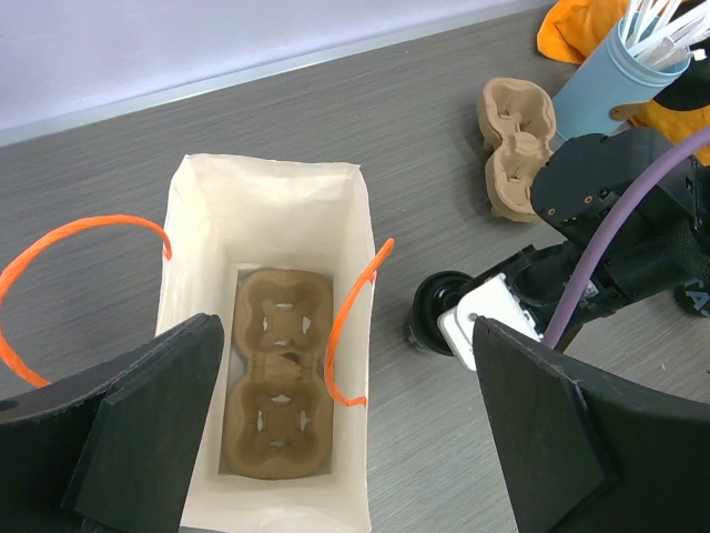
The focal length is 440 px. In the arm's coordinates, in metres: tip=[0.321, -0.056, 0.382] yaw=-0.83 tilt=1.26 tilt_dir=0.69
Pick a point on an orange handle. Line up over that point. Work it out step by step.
Orange handle: pixel (33, 249)
Going straight down, the gripper lands at: (303, 403)
Gap right in the image ≈ -0.114 m
Gap up in the image ≈ 0.027 m
Image right, in the arm's axes = (cos(yaw), sin(yaw)) = (cos(-0.83), sin(-0.83)) = (0.675, -0.738)
Image up, in the arm's axes = (-sin(yaw), cos(yaw)) = (0.738, 0.675)
Move = gap right × image right + gap up × image up = -0.114 × (0.675, -0.738) + 0.027 × (0.738, 0.675) = (-0.057, 0.102) m
Goal = tip + move = (0.321, -0.056) + (-0.057, 0.102) = (0.264, 0.046) m
Length of the move = √((-0.057)² + 0.102²) = 0.117 m
Already lined up (within 0.02 m)? 0.117 ≥ 0.02, so no
